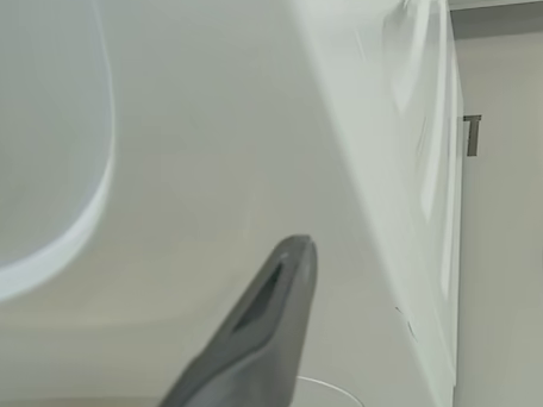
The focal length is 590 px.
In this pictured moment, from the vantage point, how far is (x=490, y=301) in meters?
0.504

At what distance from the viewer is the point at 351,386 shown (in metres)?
0.370

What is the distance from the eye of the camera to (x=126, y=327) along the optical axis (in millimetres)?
368

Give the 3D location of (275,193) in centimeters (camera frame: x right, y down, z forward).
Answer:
(0.2, -0.5, 26.2)

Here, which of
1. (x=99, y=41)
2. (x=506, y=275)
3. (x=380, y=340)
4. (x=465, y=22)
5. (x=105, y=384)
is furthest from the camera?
(x=465, y=22)

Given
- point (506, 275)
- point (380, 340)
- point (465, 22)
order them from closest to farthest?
point (380, 340), point (506, 275), point (465, 22)

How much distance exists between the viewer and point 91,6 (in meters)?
0.221

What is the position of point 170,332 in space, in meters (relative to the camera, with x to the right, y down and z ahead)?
(-0.058, 0.077, 0.362)

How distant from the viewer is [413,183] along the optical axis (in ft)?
1.188

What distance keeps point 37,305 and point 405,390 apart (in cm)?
22.5

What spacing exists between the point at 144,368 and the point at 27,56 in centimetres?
21.5

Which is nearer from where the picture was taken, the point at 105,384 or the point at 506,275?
the point at 105,384

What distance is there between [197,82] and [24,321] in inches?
8.73

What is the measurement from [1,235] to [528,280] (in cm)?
41.2

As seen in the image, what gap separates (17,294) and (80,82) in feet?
0.494

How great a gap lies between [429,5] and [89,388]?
41.6cm

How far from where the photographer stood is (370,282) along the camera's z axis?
0.957ft

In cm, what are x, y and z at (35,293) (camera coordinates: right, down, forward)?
(-12.8, 5.1, 35.5)

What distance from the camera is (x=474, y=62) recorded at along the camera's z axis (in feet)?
2.675

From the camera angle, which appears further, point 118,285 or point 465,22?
point 465,22

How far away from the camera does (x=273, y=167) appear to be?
0.251m

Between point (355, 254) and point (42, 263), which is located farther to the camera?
point (42, 263)

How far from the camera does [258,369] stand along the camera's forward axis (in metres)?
0.082
